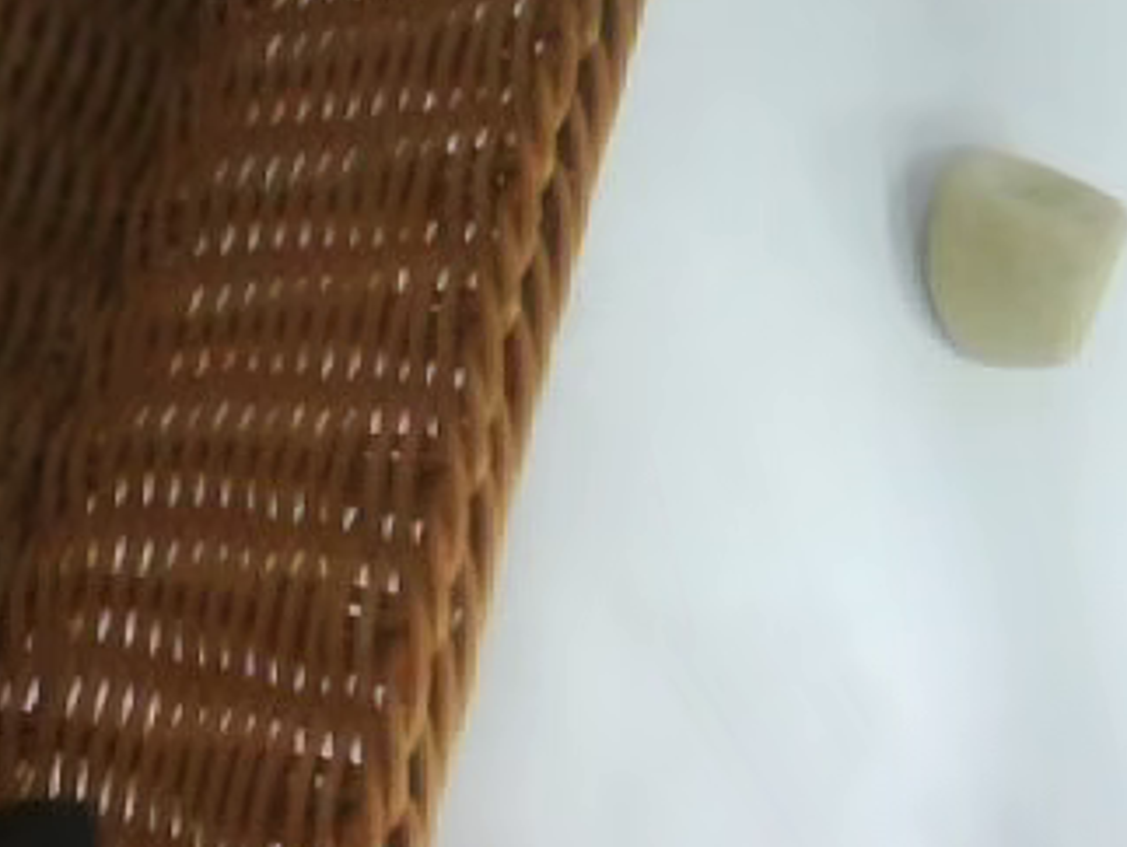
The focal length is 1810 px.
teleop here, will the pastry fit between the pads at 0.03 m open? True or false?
False

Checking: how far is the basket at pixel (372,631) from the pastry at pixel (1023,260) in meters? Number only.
0.279

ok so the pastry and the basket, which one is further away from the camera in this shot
pastry

